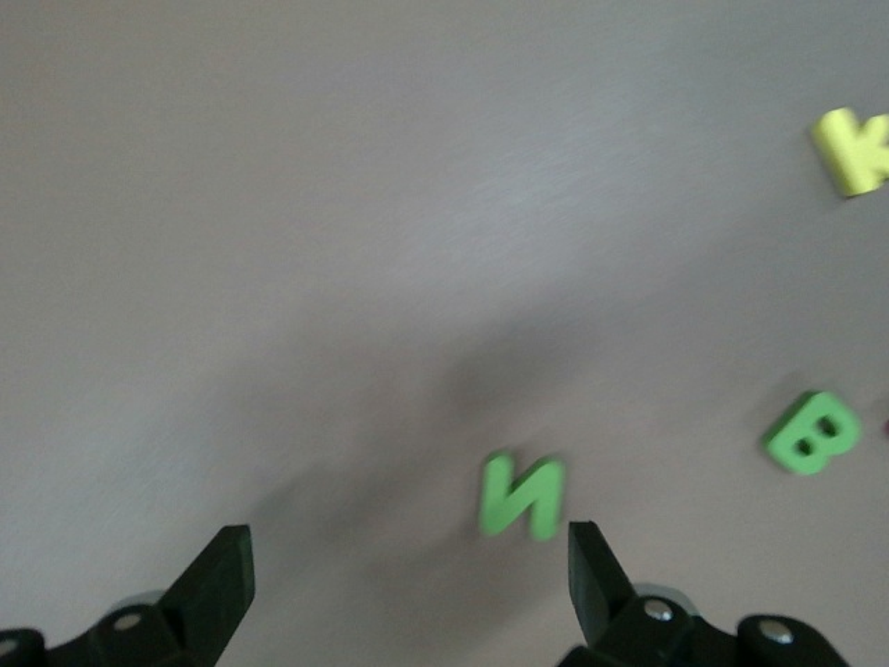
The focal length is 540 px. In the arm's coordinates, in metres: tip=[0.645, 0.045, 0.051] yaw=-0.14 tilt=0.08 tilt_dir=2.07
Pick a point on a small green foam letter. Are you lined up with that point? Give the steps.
Small green foam letter: at (538, 489)
Spot straight below the gripper: (425, 474)
Error right in the picture: about 0.045 m
Error up in the picture: about -0.004 m
Picture right, in the arm's axes = (cos(yaw), sin(yaw)) = (cos(-0.14), sin(-0.14)) = (0.990, -0.140)
Picture up, in the arm's axes = (-sin(yaw), cos(yaw)) = (0.140, 0.990)
Move = error right * picture right + error up * picture up = 0.045 * (0.990, -0.140) + (-0.004) * (0.140, 0.990) = (0.044, -0.010) m
Target = tip + move = (0.645, 0.045) + (0.044, -0.010) = (0.689, 0.035) m
Distance to move = sqrt(0.044^2 + (-0.010)^2) = 0.045 m
Lined up (within 0.02 m)? 0.045 >= 0.02, so no
